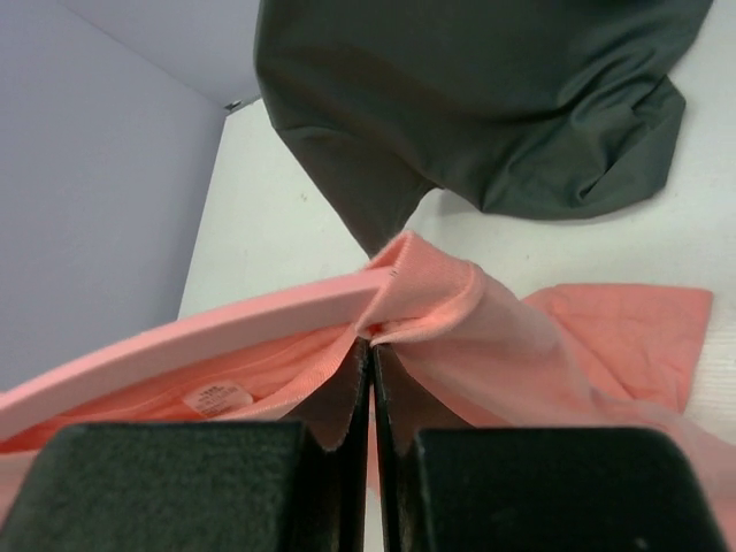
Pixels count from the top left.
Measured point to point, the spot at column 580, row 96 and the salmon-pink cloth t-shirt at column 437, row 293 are 34 centimetres apart.
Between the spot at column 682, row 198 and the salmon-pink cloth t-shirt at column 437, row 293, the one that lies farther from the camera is the spot at column 682, row 198.
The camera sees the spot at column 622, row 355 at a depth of 33 centimetres.
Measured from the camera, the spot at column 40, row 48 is 72 centimetres away.
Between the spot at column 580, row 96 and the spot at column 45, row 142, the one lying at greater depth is the spot at column 45, row 142.
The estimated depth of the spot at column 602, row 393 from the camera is 32 centimetres.
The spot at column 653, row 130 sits 35 centimetres from the camera.
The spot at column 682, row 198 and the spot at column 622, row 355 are 13 centimetres apart.
